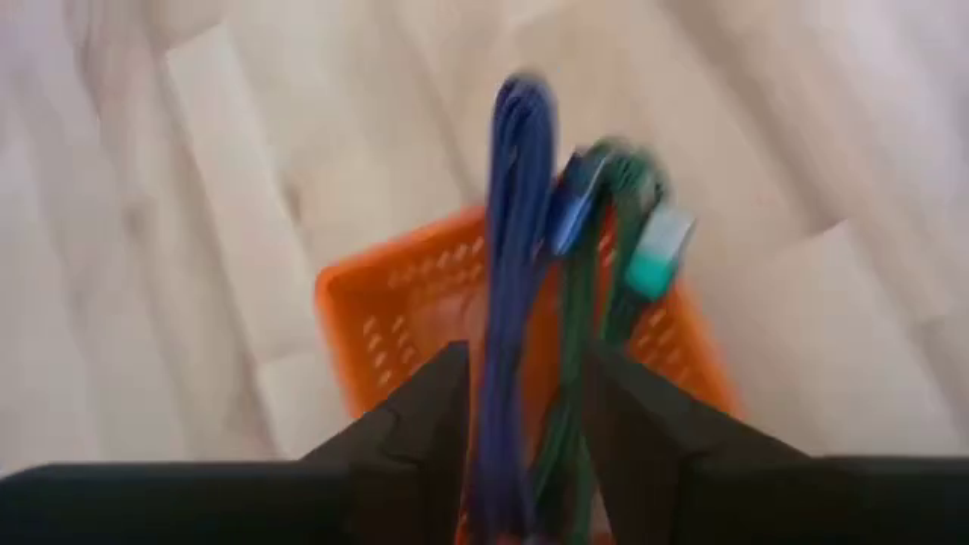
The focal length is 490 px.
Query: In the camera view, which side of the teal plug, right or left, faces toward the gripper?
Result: left
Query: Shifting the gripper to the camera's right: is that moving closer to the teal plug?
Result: yes
